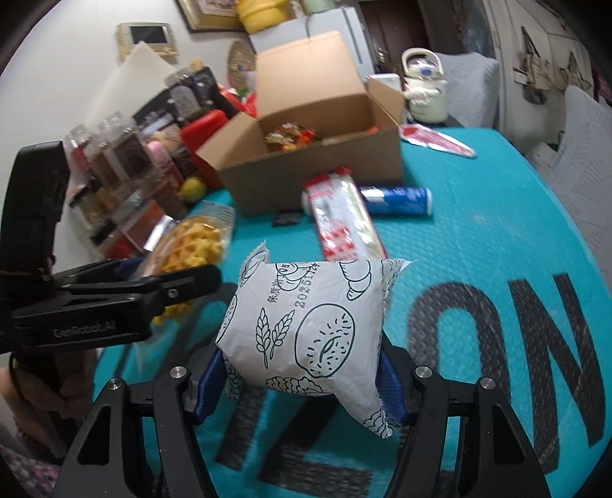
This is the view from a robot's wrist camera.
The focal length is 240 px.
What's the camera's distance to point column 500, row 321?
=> 13.3 cm
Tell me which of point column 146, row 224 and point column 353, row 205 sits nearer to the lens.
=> Point column 353, row 205
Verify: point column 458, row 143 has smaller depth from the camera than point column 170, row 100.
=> Yes
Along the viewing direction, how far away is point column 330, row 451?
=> 11.7 cm
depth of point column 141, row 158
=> 30.7 cm
